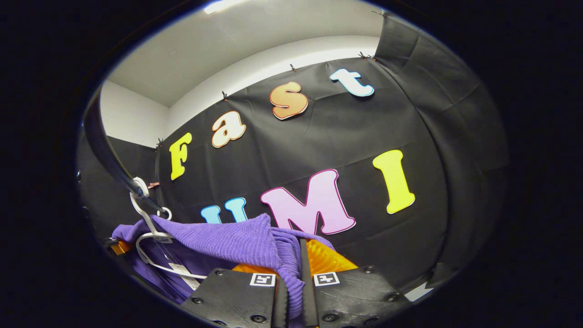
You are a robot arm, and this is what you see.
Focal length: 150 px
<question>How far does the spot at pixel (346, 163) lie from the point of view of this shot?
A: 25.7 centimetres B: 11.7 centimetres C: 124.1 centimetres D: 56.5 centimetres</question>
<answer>D</answer>
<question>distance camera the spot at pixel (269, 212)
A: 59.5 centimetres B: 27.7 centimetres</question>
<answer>A</answer>
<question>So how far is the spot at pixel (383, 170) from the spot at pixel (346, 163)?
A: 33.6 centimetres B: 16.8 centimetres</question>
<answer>B</answer>
